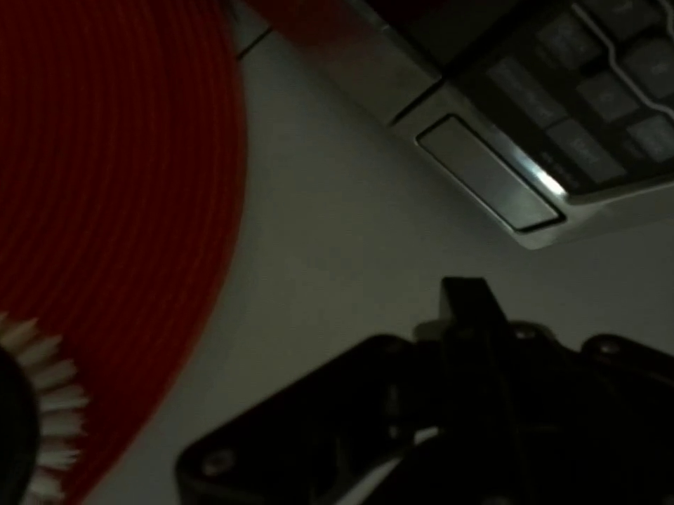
Prompt: Depth to pixel x=498, y=247, please. Report lengths in centimetres. Return JSON.
Response: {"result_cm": 25.9}

Prompt: Is the silver rectangular button at x=491, y=173 in excess of 8.3 centimetres from the lens? Return JSON.
Response: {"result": true}

Prompt: For this image, determine the depth of pixel x=37, y=283. Report lengths in centimetres. Return JSON.
Response: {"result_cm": 17.6}

Prompt: What's the distance to pixel x=221, y=135 from the camera position? Report lengths in centimetres. Return JSON.
Response: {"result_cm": 21.1}

Prompt: Pixel x=604, y=378 or pixel x=393, y=106, which one's closer? Return JSON.
Response: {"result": "pixel x=604, y=378"}

Prompt: At what distance from the camera does pixel x=148, y=245 appear? Report lengths in centimetres. Return JSON.
Response: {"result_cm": 19.2}

